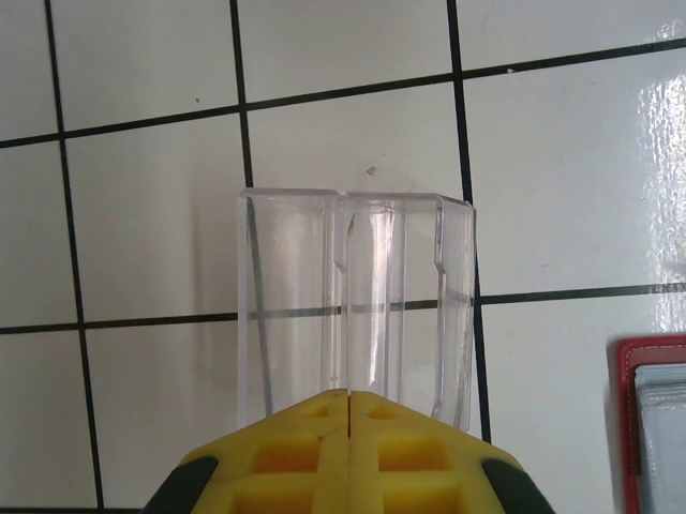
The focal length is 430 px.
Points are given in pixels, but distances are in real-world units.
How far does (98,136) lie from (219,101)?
6.8 cm

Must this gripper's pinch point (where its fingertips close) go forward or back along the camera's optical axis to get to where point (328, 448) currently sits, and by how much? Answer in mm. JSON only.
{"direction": "back", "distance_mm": 27}

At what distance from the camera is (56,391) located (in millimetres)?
225

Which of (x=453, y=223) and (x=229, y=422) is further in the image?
(x=229, y=422)

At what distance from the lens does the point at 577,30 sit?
177 mm

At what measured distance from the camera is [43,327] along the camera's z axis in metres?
0.225

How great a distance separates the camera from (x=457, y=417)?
0.624ft

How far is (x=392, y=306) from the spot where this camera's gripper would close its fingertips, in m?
0.102

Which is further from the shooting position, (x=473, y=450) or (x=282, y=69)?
(x=282, y=69)

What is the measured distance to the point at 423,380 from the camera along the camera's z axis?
7.57 inches

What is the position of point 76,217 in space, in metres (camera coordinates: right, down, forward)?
(-0.138, -0.022, 0.219)

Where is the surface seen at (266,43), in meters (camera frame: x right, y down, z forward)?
(-0.035, -0.102, 0.199)

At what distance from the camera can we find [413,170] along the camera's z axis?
19.0 cm

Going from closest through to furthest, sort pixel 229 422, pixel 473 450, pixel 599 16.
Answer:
pixel 473 450
pixel 599 16
pixel 229 422

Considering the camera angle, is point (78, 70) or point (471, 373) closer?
point (471, 373)

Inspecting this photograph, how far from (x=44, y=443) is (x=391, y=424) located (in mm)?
240

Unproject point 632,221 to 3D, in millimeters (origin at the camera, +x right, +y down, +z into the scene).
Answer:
(123, -16, 177)

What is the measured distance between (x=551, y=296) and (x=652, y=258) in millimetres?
43

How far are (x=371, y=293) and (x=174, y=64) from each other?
0.485 feet

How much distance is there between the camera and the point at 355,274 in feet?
0.640

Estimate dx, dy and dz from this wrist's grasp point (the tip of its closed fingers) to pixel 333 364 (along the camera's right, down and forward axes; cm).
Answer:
(-0.5, 1.5, 10.7)

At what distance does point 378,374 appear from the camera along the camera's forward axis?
0.641 feet

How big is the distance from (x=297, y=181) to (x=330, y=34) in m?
0.069

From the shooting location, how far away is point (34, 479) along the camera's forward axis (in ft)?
0.753

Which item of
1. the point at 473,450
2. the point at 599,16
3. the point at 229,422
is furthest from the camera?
the point at 229,422

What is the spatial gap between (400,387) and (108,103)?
0.201 m

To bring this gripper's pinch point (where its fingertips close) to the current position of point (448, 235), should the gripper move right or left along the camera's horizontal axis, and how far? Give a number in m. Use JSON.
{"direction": "right", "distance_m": 0.046}
